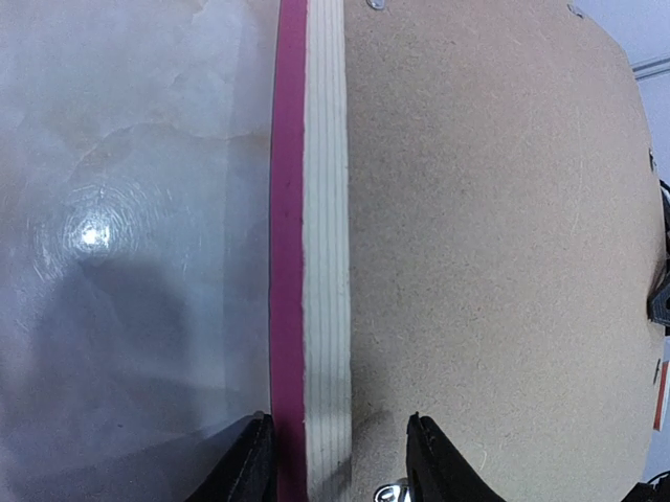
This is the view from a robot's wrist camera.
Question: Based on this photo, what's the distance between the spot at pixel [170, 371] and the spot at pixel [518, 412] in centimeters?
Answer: Somewhere around 14cm.

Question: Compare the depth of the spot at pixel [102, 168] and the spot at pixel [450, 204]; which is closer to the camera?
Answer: The spot at pixel [102, 168] is closer to the camera.

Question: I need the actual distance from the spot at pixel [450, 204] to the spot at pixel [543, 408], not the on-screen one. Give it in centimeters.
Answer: Just about 11cm.

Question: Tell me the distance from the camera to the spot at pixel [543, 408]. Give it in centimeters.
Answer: It's roughly 15cm from the lens.

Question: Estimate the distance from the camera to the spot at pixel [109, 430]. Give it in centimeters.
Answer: 7cm from the camera.

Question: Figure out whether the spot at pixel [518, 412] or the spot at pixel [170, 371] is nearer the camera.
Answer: The spot at pixel [170, 371] is closest.

